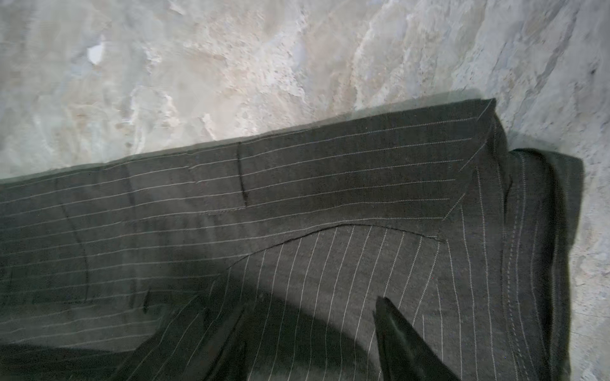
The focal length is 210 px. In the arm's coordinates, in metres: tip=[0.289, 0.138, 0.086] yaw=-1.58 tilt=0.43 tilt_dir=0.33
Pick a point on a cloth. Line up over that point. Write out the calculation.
Cloth: pixel (303, 223)
Where the gripper would land: (324, 252)
Error right in the picture ≈ -0.016 m
Error up in the picture ≈ 0.020 m
Picture right, in the arm's axes = (cos(yaw), sin(yaw)) = (cos(-1.58), sin(-1.58)) = (-0.009, -1.000)
Picture up, in the arm's axes = (-sin(yaw), cos(yaw)) = (1.000, -0.009)
Move = error right × picture right + error up × picture up = -0.016 × (-0.009, -1.000) + 0.020 × (1.000, -0.009) = (0.020, 0.016) m
Target = tip + move = (0.289, 0.138) + (0.020, 0.016) = (0.309, 0.154) m
Distance to move = √(0.020² + 0.016²) = 0.026 m
Already lined up (within 0.02 m)? 0.026 ≥ 0.02, so no
